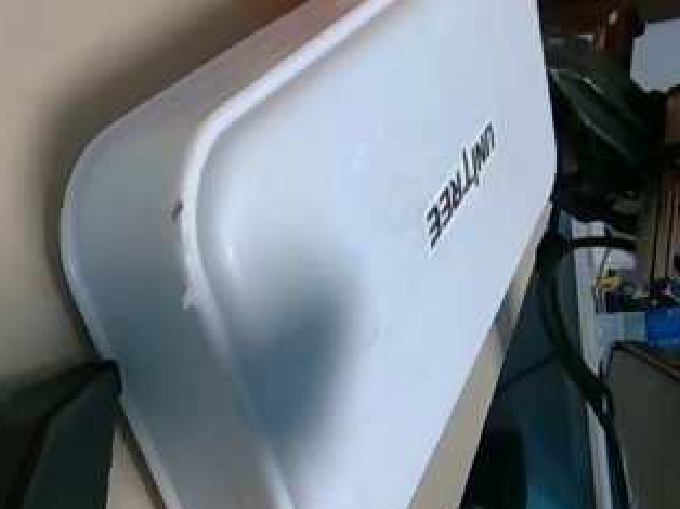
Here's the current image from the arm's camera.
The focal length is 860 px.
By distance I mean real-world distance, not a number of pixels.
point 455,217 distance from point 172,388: 95 mm
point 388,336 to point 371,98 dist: 44 mm
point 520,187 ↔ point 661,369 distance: 144 mm
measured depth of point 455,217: 199 mm
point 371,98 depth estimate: 159 mm
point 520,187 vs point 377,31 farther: Point 520,187
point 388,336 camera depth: 161 mm
